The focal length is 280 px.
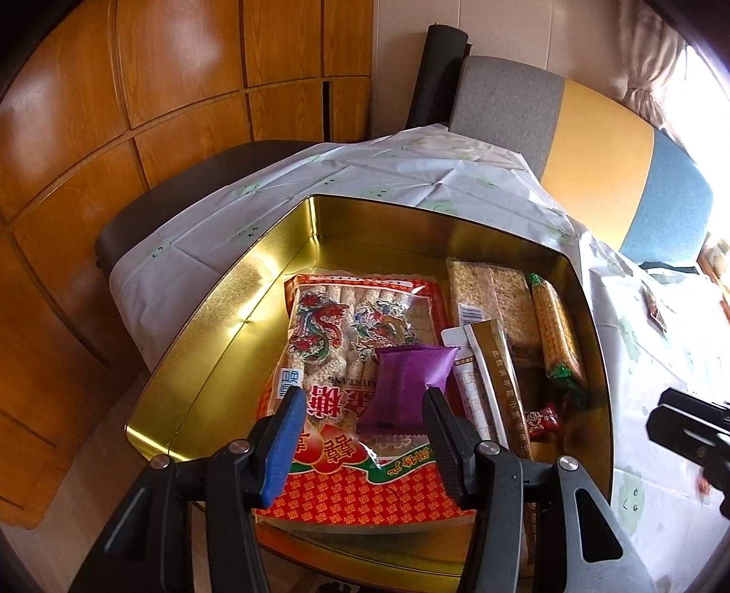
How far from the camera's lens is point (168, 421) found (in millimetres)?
148

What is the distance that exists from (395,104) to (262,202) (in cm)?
117.3

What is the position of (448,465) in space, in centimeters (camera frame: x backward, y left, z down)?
(-7.7, -2.7, 4.6)

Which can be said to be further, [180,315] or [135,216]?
[135,216]

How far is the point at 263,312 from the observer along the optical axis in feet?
0.767

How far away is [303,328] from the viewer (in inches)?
7.68

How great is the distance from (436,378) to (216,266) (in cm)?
25.9

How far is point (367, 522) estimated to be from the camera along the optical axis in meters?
0.126

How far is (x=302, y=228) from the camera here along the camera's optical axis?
27.7cm

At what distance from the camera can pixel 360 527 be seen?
4.90 inches

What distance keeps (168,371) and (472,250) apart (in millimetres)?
279

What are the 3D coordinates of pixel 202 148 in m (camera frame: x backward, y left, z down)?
(-0.596, 0.458, -0.488)

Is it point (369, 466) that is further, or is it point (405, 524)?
point (369, 466)

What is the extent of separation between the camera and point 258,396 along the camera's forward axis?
0.607ft

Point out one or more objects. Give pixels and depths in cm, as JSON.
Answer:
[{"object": "gold tin box", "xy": [219, 315], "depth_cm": 19.2}, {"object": "purple packet", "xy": [406, 383], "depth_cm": 15.3}, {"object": "corn-print pack", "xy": [555, 329], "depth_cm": 16.2}, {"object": "big red sesame-candy bag", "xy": [347, 479], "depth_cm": 14.4}, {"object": "brown stick pack", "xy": [497, 379], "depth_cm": 16.0}, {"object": "small red candy", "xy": [543, 420], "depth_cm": 14.7}]

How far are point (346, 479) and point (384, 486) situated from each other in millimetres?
23

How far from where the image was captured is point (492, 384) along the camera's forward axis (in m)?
0.160

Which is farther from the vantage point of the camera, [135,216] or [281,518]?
[135,216]
